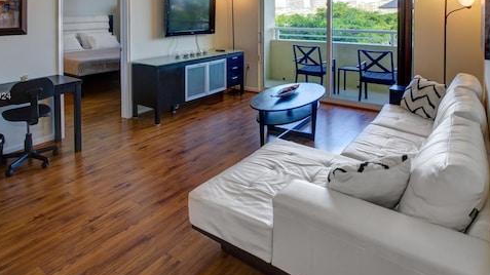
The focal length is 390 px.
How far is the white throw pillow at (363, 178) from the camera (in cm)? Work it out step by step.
Edges: (327, 181), (408, 181)
Actual size ≈ 35.3 cm
Apparent size = 408 − 327 = 81 px
Depth = focal length × actual size ÷ apparent size = 390 × 35.3 ÷ 81 = 170.0 cm
